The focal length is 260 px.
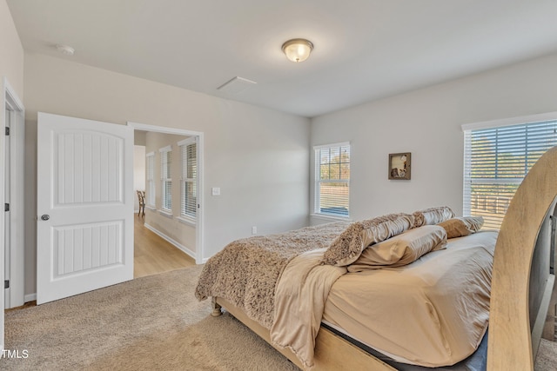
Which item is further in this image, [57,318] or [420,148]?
[420,148]

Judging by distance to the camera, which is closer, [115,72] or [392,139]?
[115,72]

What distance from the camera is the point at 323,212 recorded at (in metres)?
5.13

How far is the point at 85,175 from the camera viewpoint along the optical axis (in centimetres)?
284

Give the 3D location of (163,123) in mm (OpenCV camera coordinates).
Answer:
(-1578, -845, 3502)

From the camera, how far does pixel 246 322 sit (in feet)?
6.55

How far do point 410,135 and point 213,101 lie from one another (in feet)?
9.85

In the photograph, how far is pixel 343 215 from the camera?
15.5 feet

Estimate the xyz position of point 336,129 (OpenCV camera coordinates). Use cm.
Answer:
(108, -104, 476)

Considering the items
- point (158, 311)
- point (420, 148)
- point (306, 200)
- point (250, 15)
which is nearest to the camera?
point (250, 15)

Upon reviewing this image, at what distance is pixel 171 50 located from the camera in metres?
2.63

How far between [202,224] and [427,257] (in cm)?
316

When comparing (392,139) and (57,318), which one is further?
(392,139)

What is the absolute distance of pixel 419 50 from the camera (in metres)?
2.58

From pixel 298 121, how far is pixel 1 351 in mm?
4757

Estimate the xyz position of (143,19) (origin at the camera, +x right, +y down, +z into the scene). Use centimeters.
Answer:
(-113, -138, 213)

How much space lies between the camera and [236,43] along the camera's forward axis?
2.47 m

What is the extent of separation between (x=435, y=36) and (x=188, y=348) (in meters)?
3.35

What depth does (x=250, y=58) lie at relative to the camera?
2.78 m

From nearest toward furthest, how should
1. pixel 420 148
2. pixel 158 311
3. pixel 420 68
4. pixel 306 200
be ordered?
pixel 158 311 < pixel 420 68 < pixel 420 148 < pixel 306 200

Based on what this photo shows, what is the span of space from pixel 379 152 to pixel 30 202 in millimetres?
4521

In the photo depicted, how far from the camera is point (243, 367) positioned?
1731 millimetres

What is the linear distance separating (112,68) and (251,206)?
107 inches
